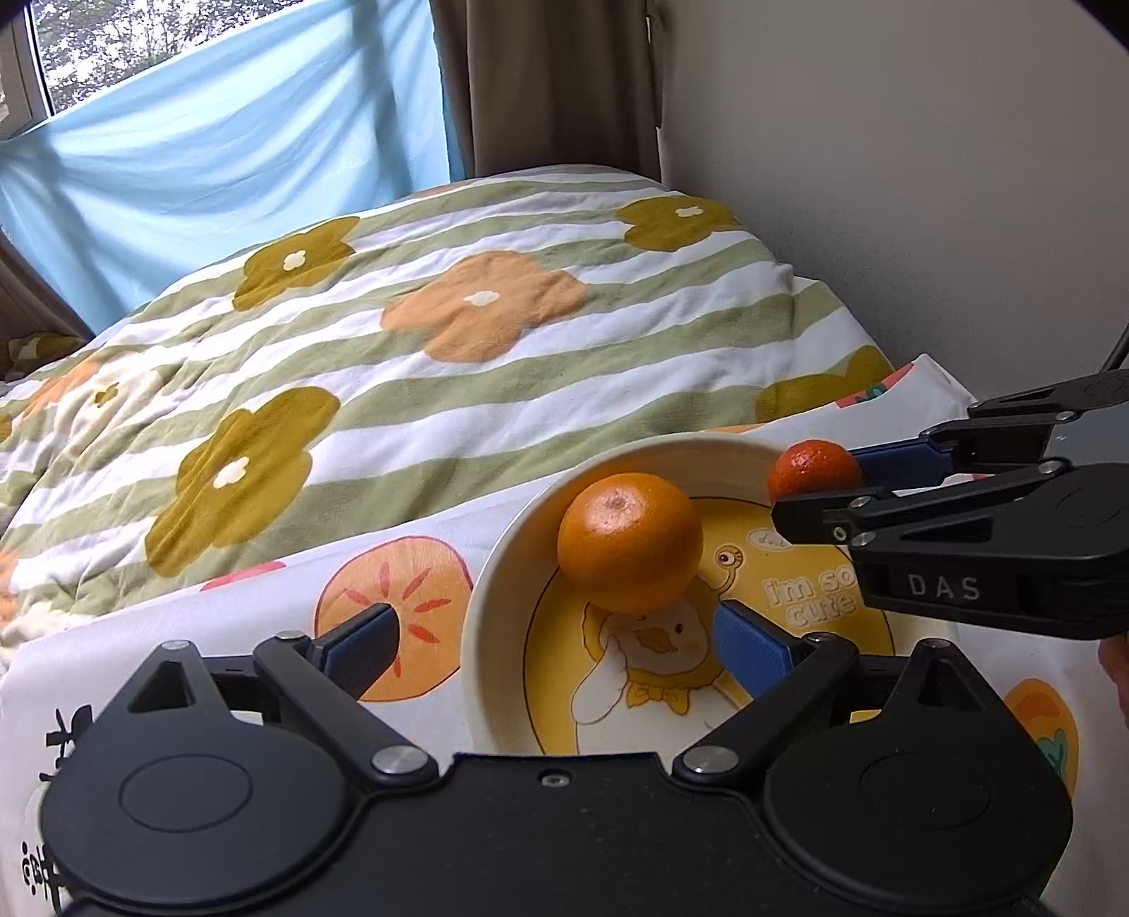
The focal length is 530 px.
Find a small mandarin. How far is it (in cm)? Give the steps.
Location: (629, 539)
Opposite edges: (591, 602), (670, 482)
Size in pixels = √((670 − 591)² + (602 − 482)²) = 144 px
Real size ≈ 5.7 cm
Depth = focal length × real size ÷ size in pixels = 530 × 5.7 ÷ 144 = 21.0 cm
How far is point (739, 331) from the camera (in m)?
0.625
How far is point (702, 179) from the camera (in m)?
1.063
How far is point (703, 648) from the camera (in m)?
0.207
